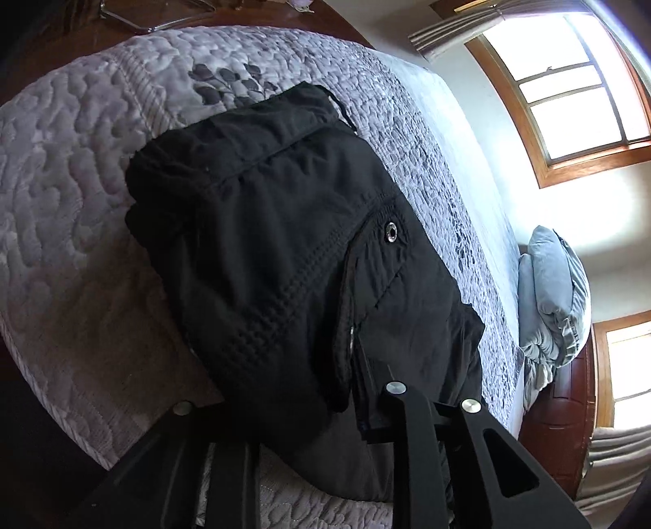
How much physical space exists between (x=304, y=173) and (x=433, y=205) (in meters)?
0.338

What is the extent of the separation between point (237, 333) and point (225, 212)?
0.045m

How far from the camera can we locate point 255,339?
86mm

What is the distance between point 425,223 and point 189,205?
33.4 cm

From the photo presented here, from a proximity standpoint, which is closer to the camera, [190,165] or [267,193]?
[190,165]

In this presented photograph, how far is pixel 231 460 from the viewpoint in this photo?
1.95 inches

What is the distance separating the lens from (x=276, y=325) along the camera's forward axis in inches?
3.59

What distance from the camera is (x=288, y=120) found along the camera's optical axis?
123mm

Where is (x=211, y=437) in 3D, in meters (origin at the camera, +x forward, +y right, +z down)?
(0.062, -0.037, 0.052)

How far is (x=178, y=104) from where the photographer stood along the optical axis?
0.119 metres

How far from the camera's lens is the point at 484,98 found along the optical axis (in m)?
1.223

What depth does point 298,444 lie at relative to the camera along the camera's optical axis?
92mm

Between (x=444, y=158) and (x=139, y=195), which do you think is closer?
(x=139, y=195)

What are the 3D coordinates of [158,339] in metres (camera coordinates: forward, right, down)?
(0.108, -0.089, 0.033)

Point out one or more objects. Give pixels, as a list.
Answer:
- quilted bed [81,204]

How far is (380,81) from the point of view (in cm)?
39.1

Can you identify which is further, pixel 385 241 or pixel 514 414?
pixel 514 414

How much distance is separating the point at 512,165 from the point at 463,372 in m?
2.047
